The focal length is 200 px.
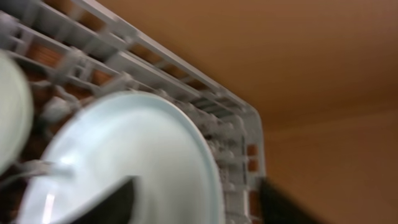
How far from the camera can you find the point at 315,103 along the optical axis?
0.437 m

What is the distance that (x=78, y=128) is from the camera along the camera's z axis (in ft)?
0.632

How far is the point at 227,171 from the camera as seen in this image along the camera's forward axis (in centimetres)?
42.7

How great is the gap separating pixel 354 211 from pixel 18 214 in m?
0.526

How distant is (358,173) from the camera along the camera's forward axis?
0.410 m

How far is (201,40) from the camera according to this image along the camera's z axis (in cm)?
27.6

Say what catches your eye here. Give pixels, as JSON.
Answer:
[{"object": "plate", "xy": [125, 156]}]

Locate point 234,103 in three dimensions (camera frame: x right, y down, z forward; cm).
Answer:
(7.4, -1.6, 40.5)

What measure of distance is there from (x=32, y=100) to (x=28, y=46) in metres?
0.060

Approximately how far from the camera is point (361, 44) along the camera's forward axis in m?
0.288

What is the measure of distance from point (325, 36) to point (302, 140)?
292mm

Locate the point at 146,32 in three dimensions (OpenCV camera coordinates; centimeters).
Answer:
(-6.5, -10.3, 26.0)

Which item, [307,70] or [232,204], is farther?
[232,204]

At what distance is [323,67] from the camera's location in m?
0.330

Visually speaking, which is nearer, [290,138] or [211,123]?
[211,123]

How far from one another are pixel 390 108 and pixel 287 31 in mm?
341

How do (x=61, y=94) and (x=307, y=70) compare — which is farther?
(x=307, y=70)

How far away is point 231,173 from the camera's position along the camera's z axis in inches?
16.75
